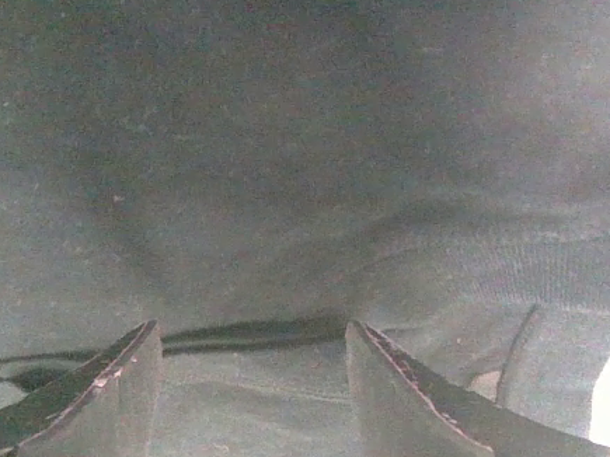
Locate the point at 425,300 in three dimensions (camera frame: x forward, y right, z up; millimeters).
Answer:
(152, 33, -20)

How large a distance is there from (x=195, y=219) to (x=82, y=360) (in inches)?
3.30

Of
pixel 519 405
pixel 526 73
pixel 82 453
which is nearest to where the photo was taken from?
pixel 82 453

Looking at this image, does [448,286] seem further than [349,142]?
Yes

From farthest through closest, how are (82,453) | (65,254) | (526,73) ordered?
(65,254)
(526,73)
(82,453)

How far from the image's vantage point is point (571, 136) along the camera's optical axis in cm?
11.9

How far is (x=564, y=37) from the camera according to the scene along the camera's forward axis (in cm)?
10.4

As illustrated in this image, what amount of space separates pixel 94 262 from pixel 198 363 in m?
0.052

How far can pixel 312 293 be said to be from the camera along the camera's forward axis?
0.156m

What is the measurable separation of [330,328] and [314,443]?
8.0cm

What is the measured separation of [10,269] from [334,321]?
9.5cm

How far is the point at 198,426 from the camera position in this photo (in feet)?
0.697

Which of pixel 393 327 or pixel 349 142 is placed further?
pixel 393 327

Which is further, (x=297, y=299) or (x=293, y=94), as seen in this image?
(x=297, y=299)

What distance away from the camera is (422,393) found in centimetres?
9.3

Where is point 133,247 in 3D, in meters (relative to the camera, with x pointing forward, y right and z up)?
(0.142, -0.046, -0.005)

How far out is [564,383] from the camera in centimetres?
18.4

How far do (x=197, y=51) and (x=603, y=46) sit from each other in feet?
0.243

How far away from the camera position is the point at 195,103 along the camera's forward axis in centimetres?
11.2

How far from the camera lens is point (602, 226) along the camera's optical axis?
0.427 feet

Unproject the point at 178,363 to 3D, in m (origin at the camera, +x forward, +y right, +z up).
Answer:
(0.178, -0.042, -0.045)

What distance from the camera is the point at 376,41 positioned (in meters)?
0.104
